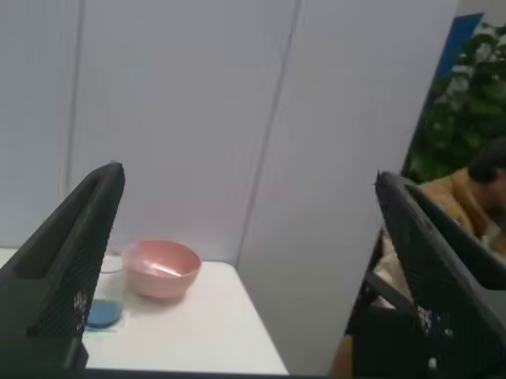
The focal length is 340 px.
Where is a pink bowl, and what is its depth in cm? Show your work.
Pixel: (161, 263)
Edge pixels: (125, 268), (199, 268)
Apparent span = 199 - 125 = 74 px
True span ≈ 14.5 cm
Distance = focal length × true span / apparent span = 340 × 14.5 / 74 = 66.6 cm
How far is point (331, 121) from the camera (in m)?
0.781
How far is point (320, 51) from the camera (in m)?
0.719
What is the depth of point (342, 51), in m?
0.729
